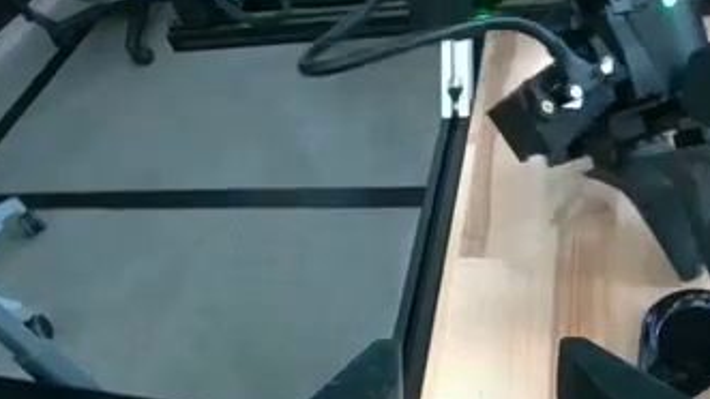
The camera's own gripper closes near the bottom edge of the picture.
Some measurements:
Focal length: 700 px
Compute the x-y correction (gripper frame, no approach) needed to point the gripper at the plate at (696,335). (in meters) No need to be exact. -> 0.11 right / 0.09 down
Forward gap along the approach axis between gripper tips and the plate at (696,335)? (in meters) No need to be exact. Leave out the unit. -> 0.20
